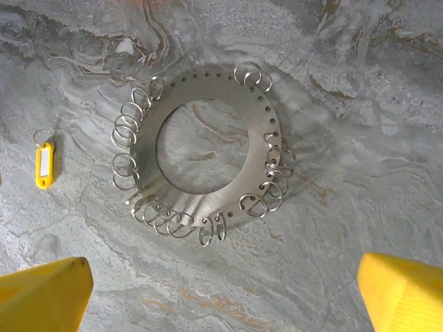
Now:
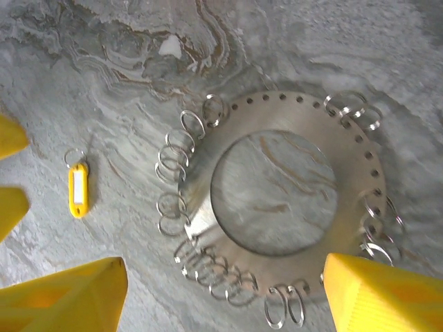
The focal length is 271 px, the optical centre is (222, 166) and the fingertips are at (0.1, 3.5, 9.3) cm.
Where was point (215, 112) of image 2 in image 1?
[158, 90]
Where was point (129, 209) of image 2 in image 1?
[89, 175]
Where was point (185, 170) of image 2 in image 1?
[136, 136]
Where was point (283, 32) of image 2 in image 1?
[207, 31]
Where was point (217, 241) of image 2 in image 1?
[162, 189]
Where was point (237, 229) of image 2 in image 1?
[177, 177]
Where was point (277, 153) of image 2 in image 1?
[205, 115]
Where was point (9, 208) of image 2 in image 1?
out of view
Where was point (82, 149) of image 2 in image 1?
[50, 130]
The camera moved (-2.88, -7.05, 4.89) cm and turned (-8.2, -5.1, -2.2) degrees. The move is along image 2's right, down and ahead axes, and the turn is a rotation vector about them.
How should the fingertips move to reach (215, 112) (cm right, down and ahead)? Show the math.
Match in image 1: (158, 90)
Lens distortion: small
Corrected for the turn = (158, 90) rotated by (8.2, 5.1, 2.2) degrees = (184, 46)
Shift in y = 46 - 112 = -66 px
Pixels from centre = 46 - 166 = -120 px
Depth = (focal length * move down - pixels from centre * move ahead) / shift = (271 * (-7.05) - (-120) * 4.89) / (-66) = (-1910.55 - (-586.8)) / (-66) = -1323.75 / (-66) = 20.1 cm
Right of the camera = (x - centre x) * depth / focal length = (215 - 222) * 20.1 / 271 = -0.5 cm
Down from the camera = (y - centre y) * depth / focal length = (112 - 166) * 20.1 / 271 = -4.0 cm
From the fingertips = (right, down, depth) - fingertips = (-0.5, -4.0, 20.1) - (0.1, 3.5, 9.3) = (-0.6, -7.5, 10.8) cm
If I closed now, would that point be between the fingertips? no
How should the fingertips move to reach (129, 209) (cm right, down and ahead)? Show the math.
Match in image 1: (89, 175)
Lens distortion: small
Corrected for the turn = (89, 175) rotated by (8.2, 5.1, 2.2) degrees = (118, 132)
Shift in y = 132 - 209 = -77 px
Pixels from centre = 132 - 166 = -34 px
Depth = (focal length * move down - pixels from centre * move ahead) / shift = (271 * (-7.05) - (-34) * 4.89) / (-77) = (-1910.55 - (-166.26)) / (-77) = -1744.29 / (-77) = 22.7 cm
Right of the camera = (x - centre x) * depth / focal length = (129 - 222) * 22.7 / 271 = -7.8 cm
Down from the camera = (y - centre y) * depth / focal length = (209 - 166) * 22.7 / 271 = 3.6 cm
From the fingertips = (right, down, depth) - fingertips = (-7.8, 3.6, 22.7) - (0.1, 3.5, 9.3) = (-7.9, 0.1, 13.4) cm
If I closed now, would that point be between the fingertips? no
